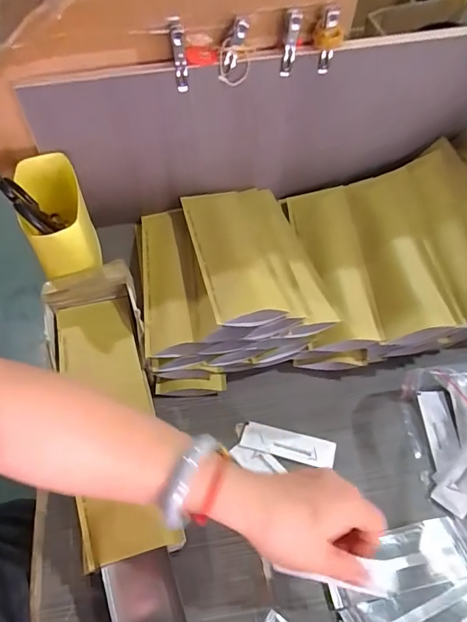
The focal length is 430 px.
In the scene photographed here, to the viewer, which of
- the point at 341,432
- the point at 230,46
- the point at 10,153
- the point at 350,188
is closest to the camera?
the point at 341,432

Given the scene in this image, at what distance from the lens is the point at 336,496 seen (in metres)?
0.287

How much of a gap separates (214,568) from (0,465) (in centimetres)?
20.4

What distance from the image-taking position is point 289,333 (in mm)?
436

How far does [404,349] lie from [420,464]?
0.392ft

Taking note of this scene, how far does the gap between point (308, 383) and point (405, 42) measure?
0.397 meters

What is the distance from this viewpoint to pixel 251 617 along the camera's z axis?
334 mm

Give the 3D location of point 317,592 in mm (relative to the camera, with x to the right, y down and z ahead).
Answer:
(71, 239, 346)

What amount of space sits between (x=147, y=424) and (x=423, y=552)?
26.7 cm

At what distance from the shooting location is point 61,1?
457 millimetres

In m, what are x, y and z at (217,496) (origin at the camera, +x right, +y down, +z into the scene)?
(-0.011, 0.128, 0.282)

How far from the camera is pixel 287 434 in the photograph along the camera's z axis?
0.434m

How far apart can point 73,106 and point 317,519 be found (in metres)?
0.508

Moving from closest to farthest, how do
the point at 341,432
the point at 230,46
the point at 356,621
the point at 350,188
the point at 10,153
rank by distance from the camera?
the point at 356,621
the point at 341,432
the point at 230,46
the point at 10,153
the point at 350,188

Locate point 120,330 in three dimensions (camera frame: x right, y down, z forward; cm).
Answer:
(-12.5, 2.4, 46.7)

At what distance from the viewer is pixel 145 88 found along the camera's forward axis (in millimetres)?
511

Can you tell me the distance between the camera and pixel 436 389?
1.489ft

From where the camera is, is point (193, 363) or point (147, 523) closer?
point (147, 523)

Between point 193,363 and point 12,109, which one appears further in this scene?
point 12,109

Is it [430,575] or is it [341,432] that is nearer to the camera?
[430,575]

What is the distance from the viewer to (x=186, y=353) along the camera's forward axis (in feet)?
1.424

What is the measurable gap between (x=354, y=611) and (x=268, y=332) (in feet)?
0.824

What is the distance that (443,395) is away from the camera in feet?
1.484
